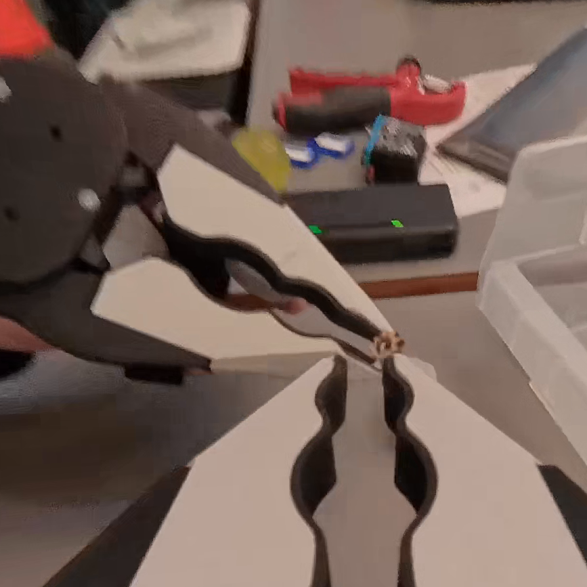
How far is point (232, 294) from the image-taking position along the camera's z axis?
0.868ft

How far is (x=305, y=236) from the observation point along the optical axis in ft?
0.677

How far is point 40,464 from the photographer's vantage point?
27.5 centimetres

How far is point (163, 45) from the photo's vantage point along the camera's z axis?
0.713 m

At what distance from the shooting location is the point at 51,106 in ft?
0.666

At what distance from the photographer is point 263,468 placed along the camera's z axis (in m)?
0.090
